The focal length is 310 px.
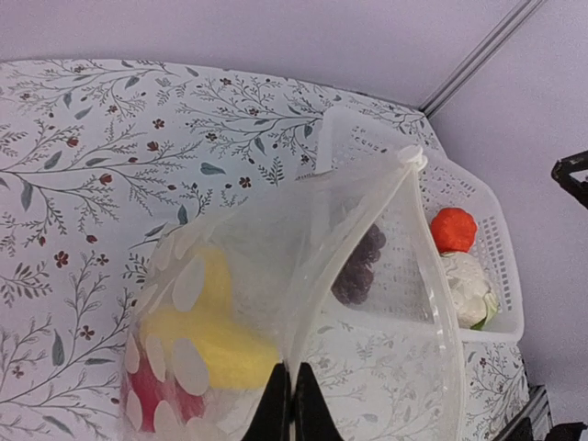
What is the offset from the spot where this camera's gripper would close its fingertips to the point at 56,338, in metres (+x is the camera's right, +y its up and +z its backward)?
(-0.220, -0.062, -0.127)

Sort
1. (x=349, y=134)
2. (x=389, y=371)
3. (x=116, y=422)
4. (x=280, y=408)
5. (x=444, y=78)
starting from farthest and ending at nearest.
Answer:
(x=444, y=78)
(x=349, y=134)
(x=389, y=371)
(x=116, y=422)
(x=280, y=408)

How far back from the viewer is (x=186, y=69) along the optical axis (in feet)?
1.448

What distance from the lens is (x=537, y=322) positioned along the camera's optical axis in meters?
0.487

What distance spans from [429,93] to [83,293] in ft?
2.600

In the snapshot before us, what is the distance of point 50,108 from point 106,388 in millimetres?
348

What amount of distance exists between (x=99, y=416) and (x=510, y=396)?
0.628 m

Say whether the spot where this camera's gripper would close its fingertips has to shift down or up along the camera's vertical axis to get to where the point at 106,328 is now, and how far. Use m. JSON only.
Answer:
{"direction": "down", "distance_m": 0.054}

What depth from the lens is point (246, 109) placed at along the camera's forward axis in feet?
1.474

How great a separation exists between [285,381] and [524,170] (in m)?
0.674

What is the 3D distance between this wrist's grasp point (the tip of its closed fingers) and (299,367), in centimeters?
1.1

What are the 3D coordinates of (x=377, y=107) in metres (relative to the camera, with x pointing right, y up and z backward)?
(0.179, 0.228, -0.610)

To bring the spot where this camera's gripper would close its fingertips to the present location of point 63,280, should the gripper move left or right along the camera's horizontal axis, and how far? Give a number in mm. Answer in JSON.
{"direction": "left", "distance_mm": 224}

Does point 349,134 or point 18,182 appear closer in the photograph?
point 18,182

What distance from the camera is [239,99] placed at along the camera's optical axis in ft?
1.488

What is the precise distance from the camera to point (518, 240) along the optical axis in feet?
1.754

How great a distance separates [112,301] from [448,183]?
0.484m

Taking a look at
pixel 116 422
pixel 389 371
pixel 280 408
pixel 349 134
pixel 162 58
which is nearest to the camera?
pixel 280 408

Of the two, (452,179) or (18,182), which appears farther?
(452,179)

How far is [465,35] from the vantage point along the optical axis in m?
0.523

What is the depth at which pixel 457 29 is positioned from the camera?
0.507 metres

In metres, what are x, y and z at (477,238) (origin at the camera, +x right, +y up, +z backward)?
(0.310, -0.037, -0.459)

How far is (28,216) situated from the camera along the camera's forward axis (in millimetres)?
254

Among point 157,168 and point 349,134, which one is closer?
point 157,168

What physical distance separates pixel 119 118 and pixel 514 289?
0.598m

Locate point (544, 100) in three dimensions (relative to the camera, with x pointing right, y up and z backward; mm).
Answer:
(516, 236, -464)

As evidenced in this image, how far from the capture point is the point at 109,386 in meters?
0.225
